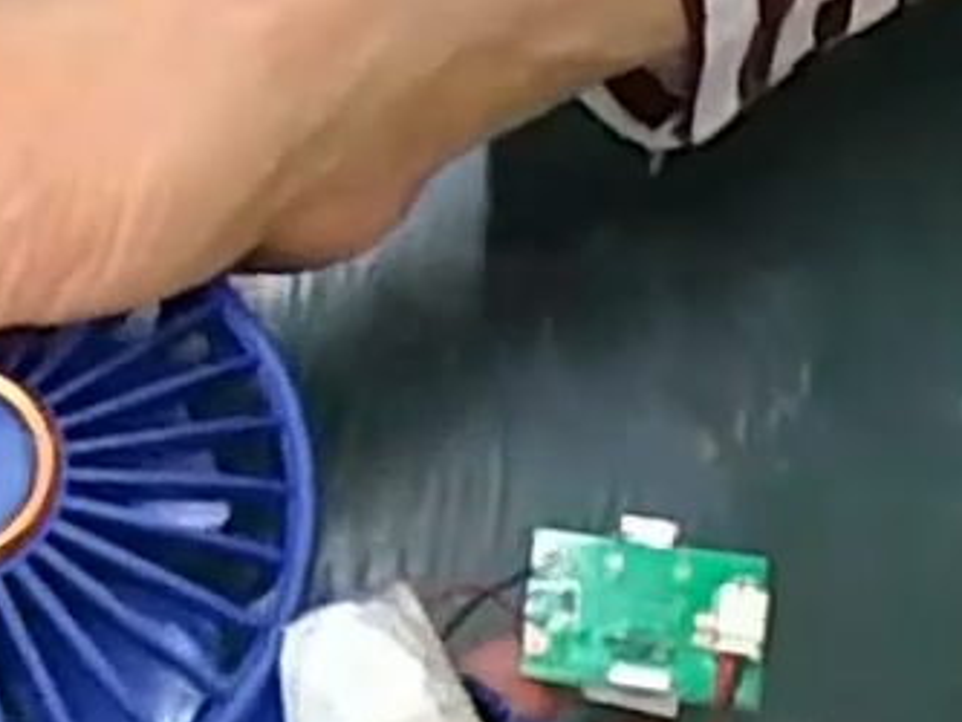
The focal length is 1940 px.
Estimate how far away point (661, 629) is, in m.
0.243
